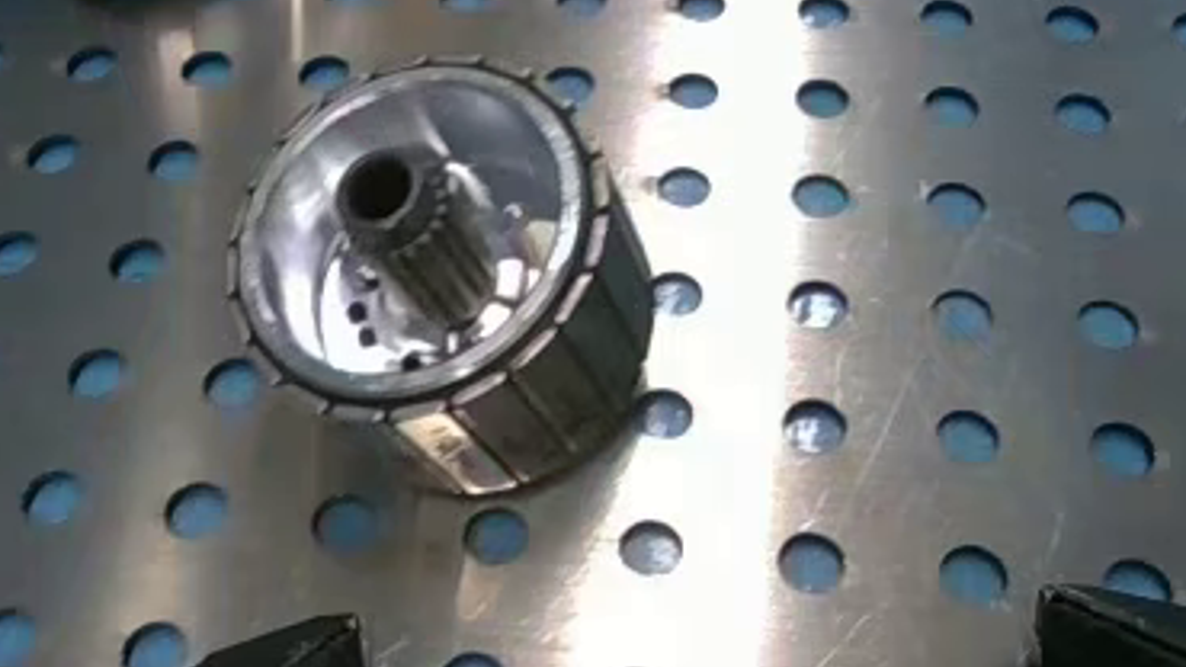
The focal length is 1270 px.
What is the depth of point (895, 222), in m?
0.13
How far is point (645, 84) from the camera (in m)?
0.14
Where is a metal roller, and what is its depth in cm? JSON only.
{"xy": [440, 277], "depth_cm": 10.6}
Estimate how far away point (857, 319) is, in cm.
12.5
